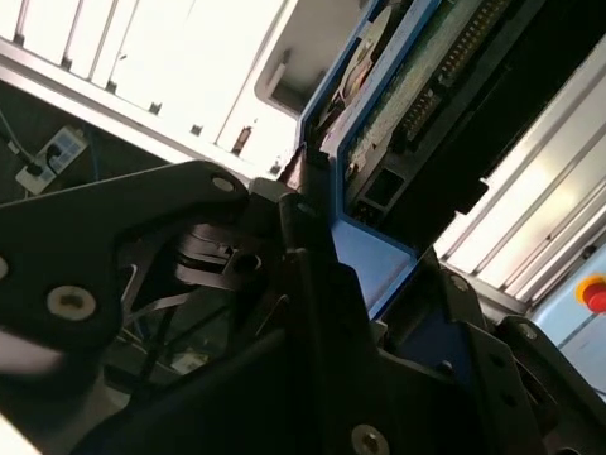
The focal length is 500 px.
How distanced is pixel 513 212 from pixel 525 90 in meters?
0.414

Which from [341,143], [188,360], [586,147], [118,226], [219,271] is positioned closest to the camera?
[118,226]

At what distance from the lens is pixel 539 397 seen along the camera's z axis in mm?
106

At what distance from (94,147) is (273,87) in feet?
3.617

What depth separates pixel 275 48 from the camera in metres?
0.410

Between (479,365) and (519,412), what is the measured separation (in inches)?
0.42

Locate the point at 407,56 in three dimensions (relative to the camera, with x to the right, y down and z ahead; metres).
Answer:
(0.028, -0.046, 0.135)

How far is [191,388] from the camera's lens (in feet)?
0.232

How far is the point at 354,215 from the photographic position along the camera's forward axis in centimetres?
13.3

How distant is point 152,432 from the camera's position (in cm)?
6.3

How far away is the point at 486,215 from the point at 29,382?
0.477 m

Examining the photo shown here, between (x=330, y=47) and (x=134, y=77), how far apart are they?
17.0 centimetres

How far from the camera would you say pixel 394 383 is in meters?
0.088

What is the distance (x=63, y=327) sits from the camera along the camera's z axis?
68 millimetres

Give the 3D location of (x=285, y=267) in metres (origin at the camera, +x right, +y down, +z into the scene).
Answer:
(-0.003, 0.008, 0.099)

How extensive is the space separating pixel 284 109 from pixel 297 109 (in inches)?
0.42

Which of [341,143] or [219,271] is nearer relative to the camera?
[219,271]

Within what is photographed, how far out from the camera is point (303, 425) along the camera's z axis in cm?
7.0

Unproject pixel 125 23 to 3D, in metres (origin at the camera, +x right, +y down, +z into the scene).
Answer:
(-0.144, -0.166, 0.412)

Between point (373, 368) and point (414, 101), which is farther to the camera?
point (414, 101)

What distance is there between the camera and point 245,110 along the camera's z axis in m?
0.446

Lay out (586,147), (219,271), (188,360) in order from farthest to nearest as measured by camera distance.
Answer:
(188,360)
(586,147)
(219,271)

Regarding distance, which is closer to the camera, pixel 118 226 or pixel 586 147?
pixel 118 226
